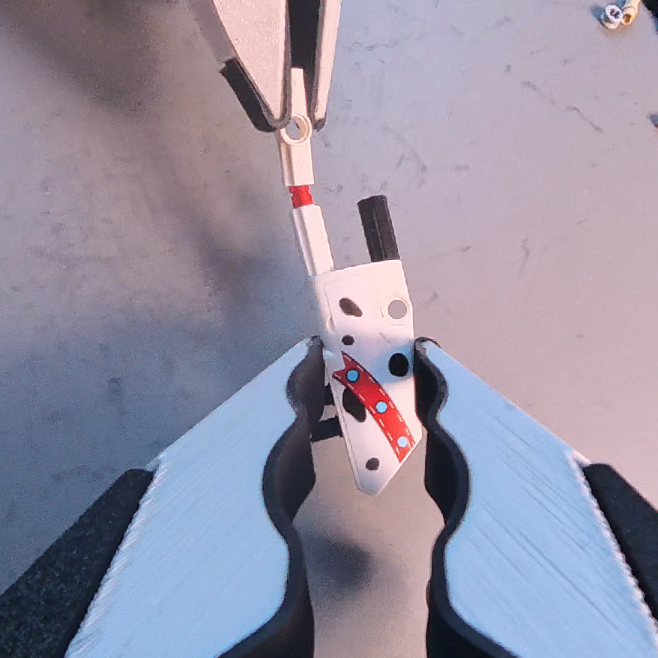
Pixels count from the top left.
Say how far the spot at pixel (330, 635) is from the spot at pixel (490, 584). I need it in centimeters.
8.6 centimeters

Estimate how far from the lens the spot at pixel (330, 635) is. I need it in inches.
5.6 inches

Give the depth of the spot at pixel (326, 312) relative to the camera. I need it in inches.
5.6 inches

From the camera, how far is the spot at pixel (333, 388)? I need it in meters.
0.142 meters

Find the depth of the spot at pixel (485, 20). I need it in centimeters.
22.4 centimeters

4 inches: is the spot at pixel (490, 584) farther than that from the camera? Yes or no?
no

